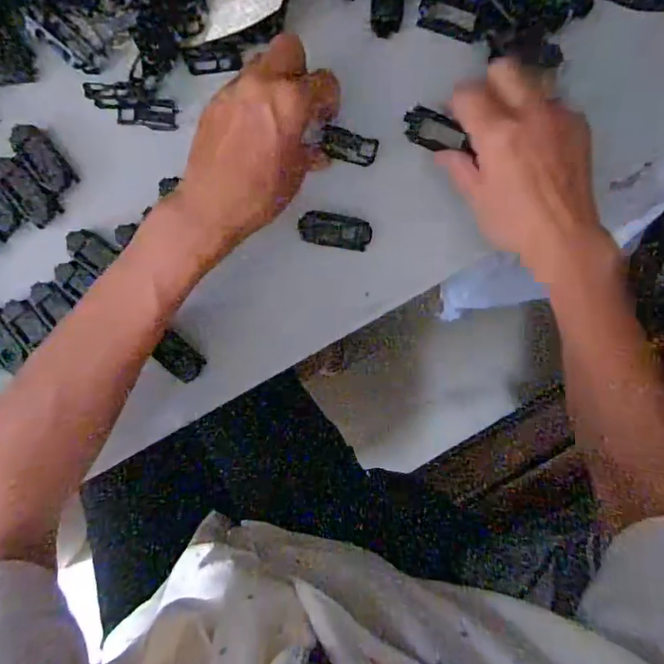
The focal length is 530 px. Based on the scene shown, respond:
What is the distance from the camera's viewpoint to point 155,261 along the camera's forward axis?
0.947ft

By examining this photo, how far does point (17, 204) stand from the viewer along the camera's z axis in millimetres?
361

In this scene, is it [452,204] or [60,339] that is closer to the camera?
[60,339]

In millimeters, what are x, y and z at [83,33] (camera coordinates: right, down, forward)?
(-166, -199, 352)

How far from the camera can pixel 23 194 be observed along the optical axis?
0.360m

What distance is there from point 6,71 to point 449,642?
44.9cm

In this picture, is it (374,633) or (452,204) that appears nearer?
(374,633)

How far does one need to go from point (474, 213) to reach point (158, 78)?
0.773ft

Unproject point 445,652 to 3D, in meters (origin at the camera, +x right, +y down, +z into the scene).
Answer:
(0.061, 0.172, 0.283)

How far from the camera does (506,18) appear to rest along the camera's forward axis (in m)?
0.353

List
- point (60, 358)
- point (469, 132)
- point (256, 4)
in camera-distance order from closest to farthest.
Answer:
point (60, 358)
point (256, 4)
point (469, 132)

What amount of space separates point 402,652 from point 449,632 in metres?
0.034

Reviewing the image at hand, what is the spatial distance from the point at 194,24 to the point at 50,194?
150mm

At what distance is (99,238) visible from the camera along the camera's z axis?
36.6cm

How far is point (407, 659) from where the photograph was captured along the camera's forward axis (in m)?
0.277

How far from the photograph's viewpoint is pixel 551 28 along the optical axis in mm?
356

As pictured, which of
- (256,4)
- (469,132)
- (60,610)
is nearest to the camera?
(60,610)

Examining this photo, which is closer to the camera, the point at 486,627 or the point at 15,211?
the point at 486,627

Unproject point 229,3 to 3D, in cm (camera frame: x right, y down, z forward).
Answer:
(-6.5, -20.8, 33.4)

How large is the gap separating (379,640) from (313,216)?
26.3 cm

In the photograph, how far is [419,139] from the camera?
36.7 cm

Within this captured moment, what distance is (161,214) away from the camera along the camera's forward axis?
29.4cm

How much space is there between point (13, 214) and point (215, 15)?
19.1 cm
